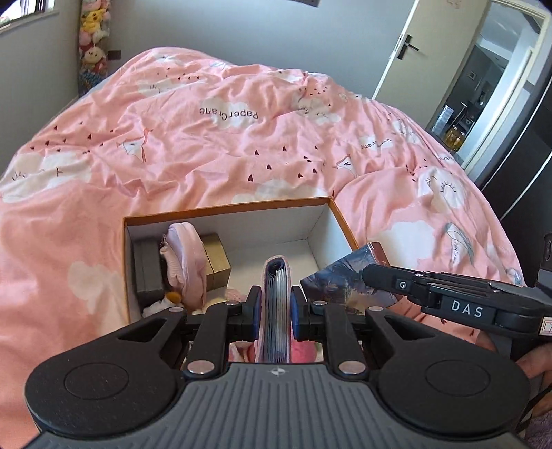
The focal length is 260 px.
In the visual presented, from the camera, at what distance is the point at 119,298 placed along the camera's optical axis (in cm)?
28.9

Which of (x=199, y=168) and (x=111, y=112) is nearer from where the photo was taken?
(x=199, y=168)

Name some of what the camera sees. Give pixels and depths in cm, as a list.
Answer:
- pink notebook (276,311): 13.4 cm
- gold box (216,261): 34.0 cm
- open rectangular cardboard box (228,211): 33.5 cm

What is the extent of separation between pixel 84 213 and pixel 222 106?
495 millimetres

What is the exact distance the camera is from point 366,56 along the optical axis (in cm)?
173.5

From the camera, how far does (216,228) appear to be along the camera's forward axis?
354 millimetres

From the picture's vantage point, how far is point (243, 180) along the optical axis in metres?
0.491

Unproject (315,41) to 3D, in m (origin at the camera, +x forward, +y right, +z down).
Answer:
(1.662, 0.313, -1.529)

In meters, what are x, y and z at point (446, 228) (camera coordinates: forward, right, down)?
(0.425, 0.333, -0.005)

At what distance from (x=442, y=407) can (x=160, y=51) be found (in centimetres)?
137.7

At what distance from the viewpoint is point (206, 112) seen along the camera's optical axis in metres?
0.630

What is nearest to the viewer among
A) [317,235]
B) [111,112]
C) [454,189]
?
[317,235]

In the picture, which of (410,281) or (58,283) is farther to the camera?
(58,283)

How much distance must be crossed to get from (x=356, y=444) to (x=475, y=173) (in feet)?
8.128

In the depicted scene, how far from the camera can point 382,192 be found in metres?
0.533

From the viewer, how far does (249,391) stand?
5.2 cm

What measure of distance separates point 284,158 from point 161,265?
0.416m

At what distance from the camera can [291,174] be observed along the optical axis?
53.5 centimetres
